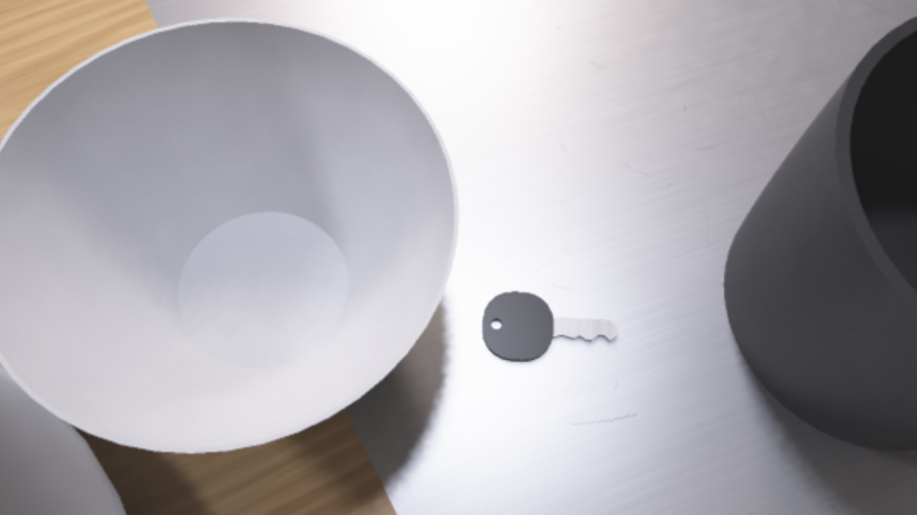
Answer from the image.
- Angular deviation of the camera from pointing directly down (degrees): 24 deg
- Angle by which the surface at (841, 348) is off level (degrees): 89 deg
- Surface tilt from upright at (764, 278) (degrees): 3 deg
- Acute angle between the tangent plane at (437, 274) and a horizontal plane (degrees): 67 deg
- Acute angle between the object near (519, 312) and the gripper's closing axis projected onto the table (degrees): 3 deg
